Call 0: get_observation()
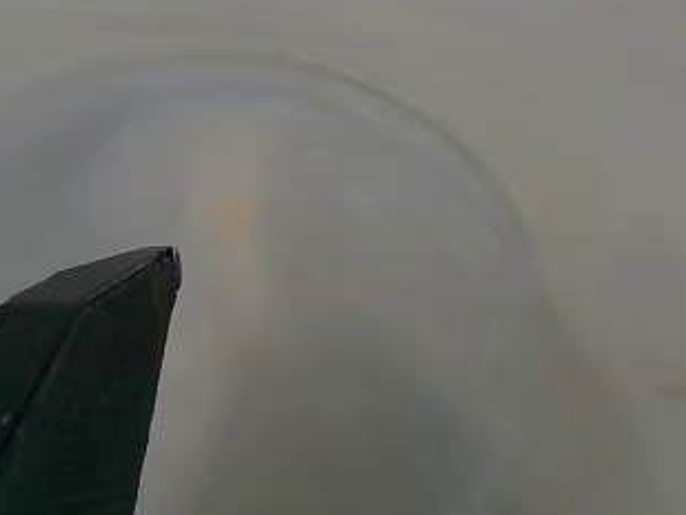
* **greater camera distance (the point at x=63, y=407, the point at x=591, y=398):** The point at x=591, y=398.
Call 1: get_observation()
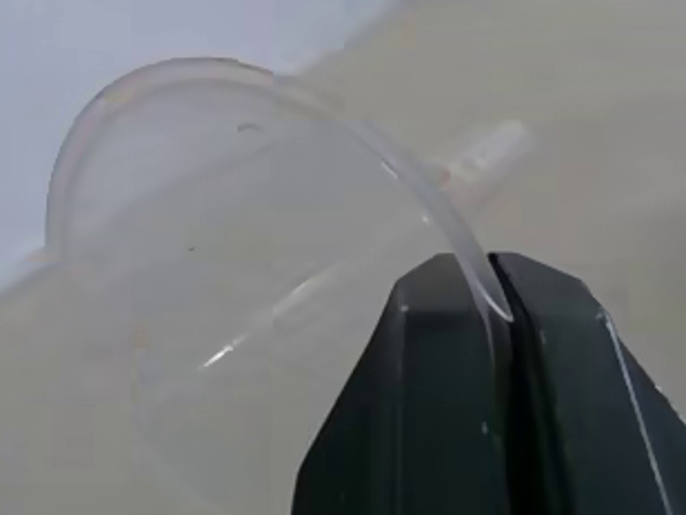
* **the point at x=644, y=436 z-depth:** 6.4 cm.
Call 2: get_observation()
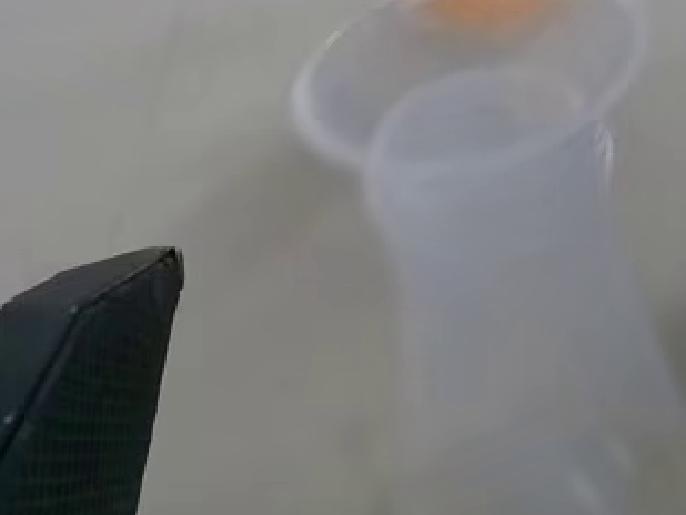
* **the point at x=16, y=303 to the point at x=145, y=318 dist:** 1.4 cm.
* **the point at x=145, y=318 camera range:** 8.9 cm.
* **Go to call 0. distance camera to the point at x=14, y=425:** 6.3 cm.
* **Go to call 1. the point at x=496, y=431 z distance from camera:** 6.4 cm.
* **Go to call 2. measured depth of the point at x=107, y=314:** 7.9 cm.
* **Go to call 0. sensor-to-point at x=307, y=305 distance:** 13.9 cm.
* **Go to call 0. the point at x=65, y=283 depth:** 8.4 cm.
